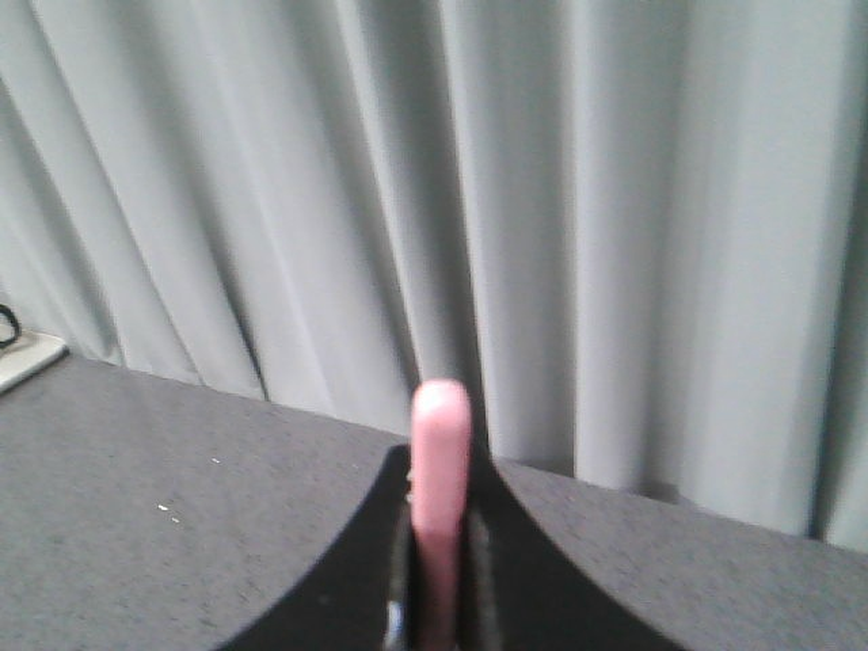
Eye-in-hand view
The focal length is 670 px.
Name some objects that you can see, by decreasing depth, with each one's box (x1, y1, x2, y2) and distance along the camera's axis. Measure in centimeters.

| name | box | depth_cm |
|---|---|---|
| white object | [0, 330, 66, 393] | 91.1 |
| gray curtain | [0, 0, 868, 549] | 49.2 |

